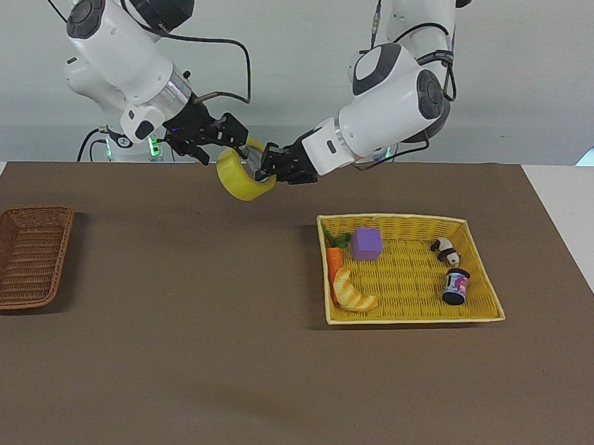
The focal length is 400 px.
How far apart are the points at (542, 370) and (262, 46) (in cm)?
139.7
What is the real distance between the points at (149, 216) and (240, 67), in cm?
89.3
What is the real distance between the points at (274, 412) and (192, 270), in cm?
38.6
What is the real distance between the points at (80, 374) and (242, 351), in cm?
35.1
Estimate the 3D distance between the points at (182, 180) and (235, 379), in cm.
60.7
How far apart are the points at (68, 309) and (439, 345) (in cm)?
85.3
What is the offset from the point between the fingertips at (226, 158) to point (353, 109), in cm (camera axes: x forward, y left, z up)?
-16.5, -19.8, 4.1
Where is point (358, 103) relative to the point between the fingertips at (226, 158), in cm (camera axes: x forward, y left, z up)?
-16.9, -20.5, 5.0
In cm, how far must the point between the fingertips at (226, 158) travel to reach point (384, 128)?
30.6
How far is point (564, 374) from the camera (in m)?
0.88
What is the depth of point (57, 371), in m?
0.87
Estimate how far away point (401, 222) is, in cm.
105.2
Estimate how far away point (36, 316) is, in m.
0.94
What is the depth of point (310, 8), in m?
1.49
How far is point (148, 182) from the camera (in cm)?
120.0
